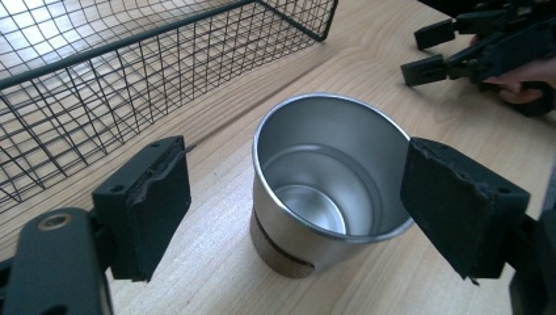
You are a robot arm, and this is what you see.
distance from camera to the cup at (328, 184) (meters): 0.190
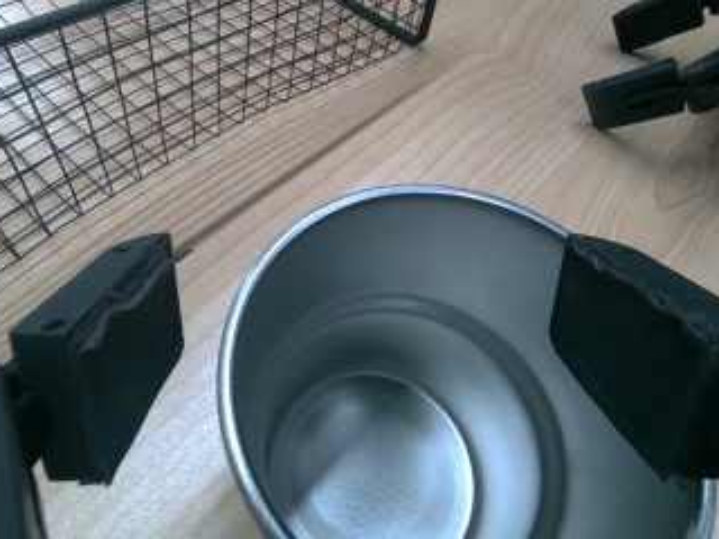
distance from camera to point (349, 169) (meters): 0.217
